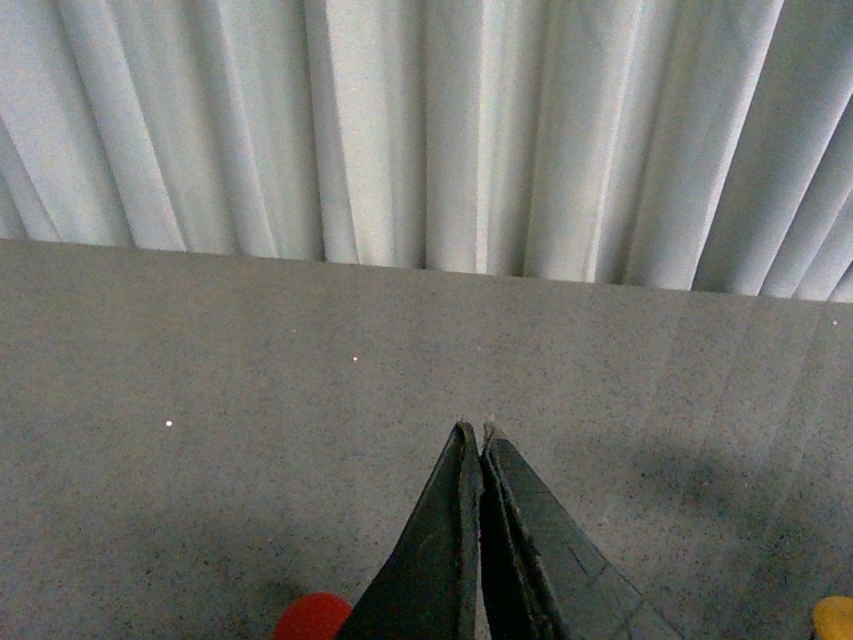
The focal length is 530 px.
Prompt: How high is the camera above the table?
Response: ~30.3 centimetres

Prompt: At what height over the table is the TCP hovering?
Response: ~23.2 centimetres

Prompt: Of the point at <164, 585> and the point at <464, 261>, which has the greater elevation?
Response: the point at <464, 261>

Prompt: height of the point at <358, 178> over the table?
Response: ~12.7 centimetres

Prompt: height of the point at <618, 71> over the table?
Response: ~25.1 centimetres

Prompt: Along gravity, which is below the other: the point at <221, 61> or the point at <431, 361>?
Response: the point at <431, 361>

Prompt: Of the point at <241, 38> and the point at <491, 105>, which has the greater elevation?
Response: the point at <241, 38>

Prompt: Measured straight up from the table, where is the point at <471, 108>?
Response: ~20.9 centimetres

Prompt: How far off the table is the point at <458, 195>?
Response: ~11.0 centimetres

